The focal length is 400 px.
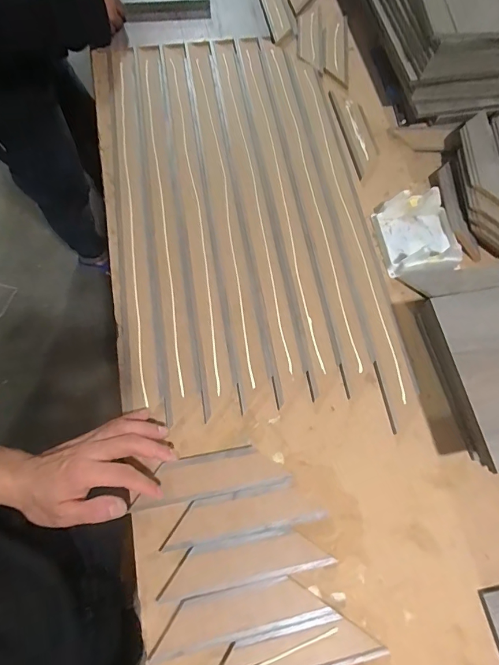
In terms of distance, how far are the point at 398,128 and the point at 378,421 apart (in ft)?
1.537

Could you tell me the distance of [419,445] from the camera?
48.5 centimetres

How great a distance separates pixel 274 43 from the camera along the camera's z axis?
676mm

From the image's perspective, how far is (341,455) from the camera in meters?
0.479

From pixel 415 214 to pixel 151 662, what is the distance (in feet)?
2.062

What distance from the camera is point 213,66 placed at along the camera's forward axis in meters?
0.658

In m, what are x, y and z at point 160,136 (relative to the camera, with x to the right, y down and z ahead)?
(-0.148, -0.325, 0.661)

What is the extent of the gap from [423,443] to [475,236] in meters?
0.308

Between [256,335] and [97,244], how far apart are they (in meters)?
1.207

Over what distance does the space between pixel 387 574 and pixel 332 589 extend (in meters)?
0.063

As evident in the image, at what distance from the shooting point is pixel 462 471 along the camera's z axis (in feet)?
1.559

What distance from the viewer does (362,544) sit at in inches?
17.58

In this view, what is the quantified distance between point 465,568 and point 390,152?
1.896 feet

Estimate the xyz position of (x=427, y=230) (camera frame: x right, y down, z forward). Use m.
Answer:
(0.264, -0.153, 0.594)

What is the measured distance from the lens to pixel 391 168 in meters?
0.626

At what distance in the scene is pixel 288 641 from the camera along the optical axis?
0.400 meters

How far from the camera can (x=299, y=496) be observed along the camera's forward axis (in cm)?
45.5

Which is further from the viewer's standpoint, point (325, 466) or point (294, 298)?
point (294, 298)

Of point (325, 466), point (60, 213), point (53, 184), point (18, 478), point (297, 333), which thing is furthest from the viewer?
point (60, 213)

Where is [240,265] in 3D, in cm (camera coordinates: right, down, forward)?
(-1.2, -9.2, 54.8)

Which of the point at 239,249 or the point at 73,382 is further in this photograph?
the point at 73,382

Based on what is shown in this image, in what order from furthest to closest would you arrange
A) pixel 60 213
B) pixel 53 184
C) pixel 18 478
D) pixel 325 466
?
pixel 60 213, pixel 53 184, pixel 325 466, pixel 18 478

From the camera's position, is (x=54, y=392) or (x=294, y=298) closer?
(x=294, y=298)
